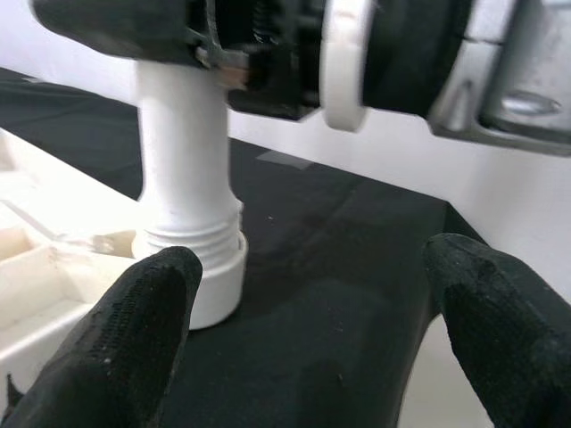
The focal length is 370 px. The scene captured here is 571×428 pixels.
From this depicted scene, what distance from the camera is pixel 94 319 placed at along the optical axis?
0.214 feet

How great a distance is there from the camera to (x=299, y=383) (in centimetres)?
18.2

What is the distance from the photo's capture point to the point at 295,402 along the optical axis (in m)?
0.174

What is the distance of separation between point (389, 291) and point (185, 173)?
16.1 cm

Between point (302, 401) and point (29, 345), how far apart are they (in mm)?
118

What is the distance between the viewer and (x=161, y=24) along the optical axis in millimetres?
109

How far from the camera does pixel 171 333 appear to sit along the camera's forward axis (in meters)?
0.078

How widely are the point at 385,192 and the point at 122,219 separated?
262mm

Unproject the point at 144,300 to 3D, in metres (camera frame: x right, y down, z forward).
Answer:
(-0.028, 0.017, 0.071)

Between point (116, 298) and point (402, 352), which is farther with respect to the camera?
point (402, 352)

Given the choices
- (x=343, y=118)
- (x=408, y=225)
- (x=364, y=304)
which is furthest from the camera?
(x=408, y=225)

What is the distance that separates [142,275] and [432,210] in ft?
1.085

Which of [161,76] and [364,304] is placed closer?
[161,76]

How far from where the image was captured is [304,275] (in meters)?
0.255

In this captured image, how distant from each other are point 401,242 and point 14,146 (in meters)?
0.343

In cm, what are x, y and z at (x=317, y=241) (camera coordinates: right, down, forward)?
(2.1, 2.1, 29.4)

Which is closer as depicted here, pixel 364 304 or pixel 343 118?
pixel 343 118

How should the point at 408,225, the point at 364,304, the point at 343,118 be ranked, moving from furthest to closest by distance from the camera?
the point at 408,225 > the point at 364,304 > the point at 343,118

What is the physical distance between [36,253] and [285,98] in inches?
5.67

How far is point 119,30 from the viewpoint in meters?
0.114

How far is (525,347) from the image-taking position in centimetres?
6.2

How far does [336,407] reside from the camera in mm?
175

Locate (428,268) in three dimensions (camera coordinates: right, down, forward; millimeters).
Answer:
(37, 14, 97)
